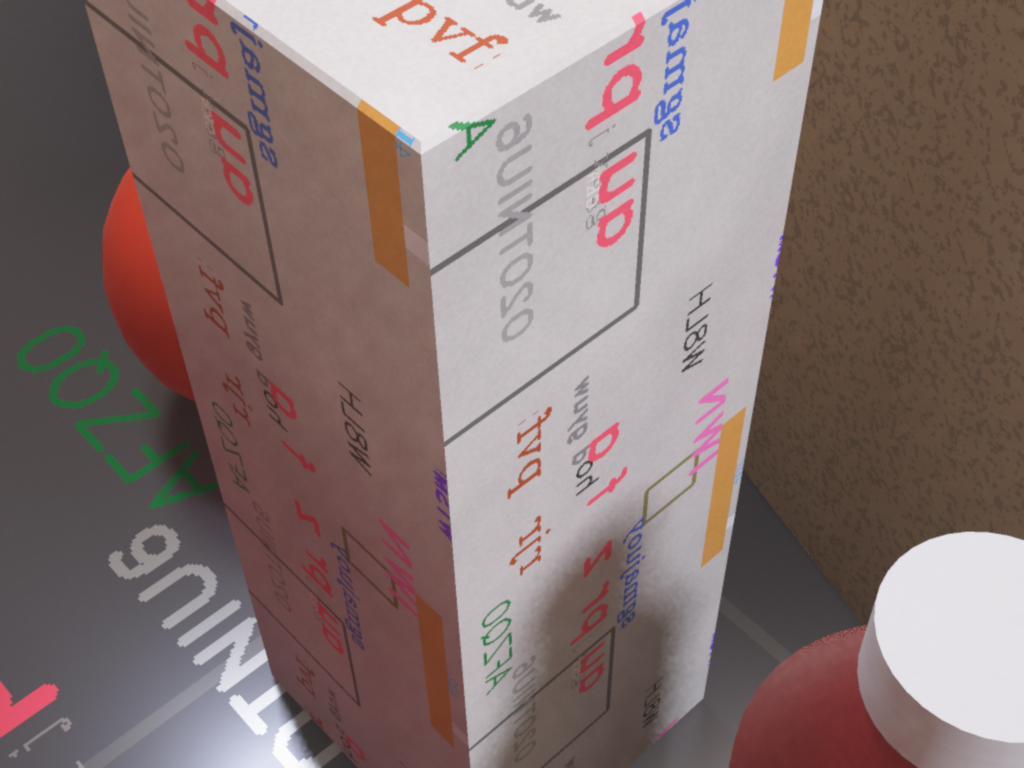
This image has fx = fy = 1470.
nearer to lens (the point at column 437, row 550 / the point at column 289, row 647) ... The point at column 437, row 550
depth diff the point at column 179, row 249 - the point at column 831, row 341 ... -8.6 cm
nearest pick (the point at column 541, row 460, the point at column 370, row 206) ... The point at column 370, row 206
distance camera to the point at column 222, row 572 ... 36.4 cm
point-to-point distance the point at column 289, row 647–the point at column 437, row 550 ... 11.3 cm
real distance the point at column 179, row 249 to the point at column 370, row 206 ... 6.9 cm
